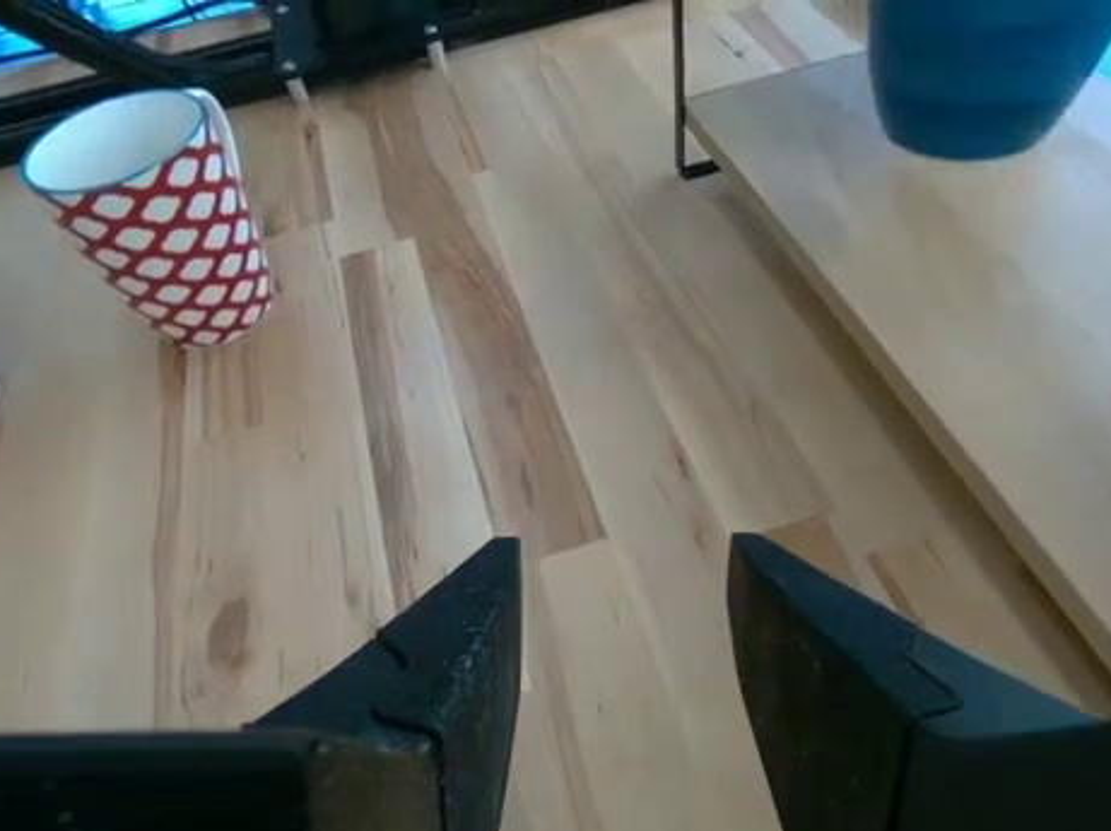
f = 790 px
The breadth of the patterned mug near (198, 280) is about 82 millimeters.
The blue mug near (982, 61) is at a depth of 251 millimeters.
